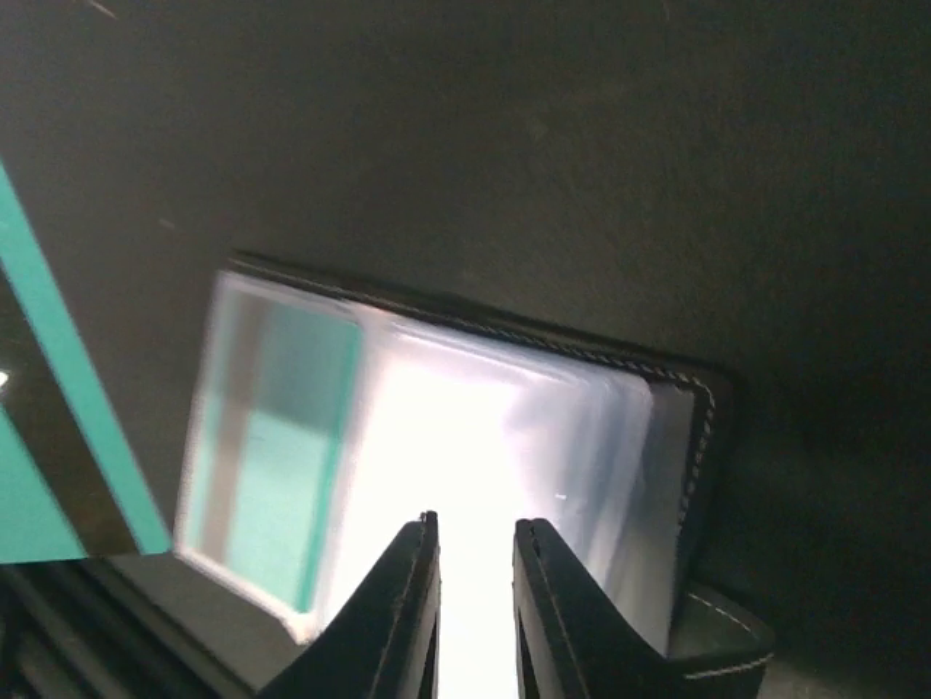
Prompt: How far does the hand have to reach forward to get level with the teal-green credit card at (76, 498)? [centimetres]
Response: 1.4

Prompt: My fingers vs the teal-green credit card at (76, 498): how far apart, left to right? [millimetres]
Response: left by 78

